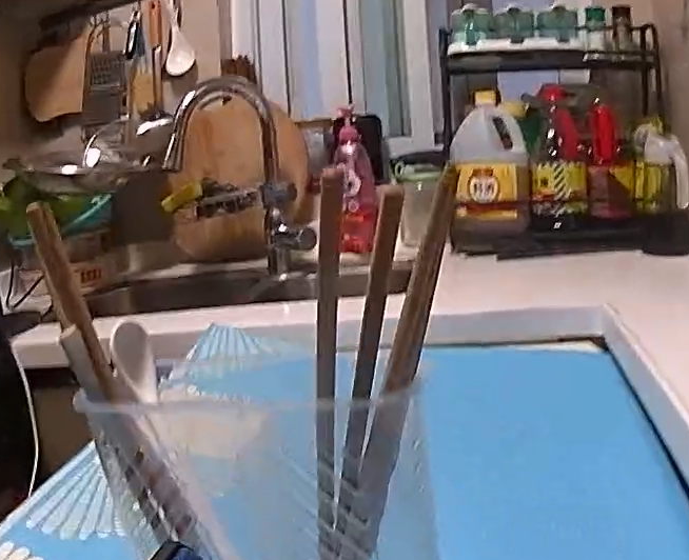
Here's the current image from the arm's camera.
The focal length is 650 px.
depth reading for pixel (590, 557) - 12.9 inches
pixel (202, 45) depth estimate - 51.9 inches
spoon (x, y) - (136, 359)
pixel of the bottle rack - (560, 143)
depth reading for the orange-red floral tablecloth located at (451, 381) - no orange-red floral tablecloth in view
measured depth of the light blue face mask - can't see any light blue face mask
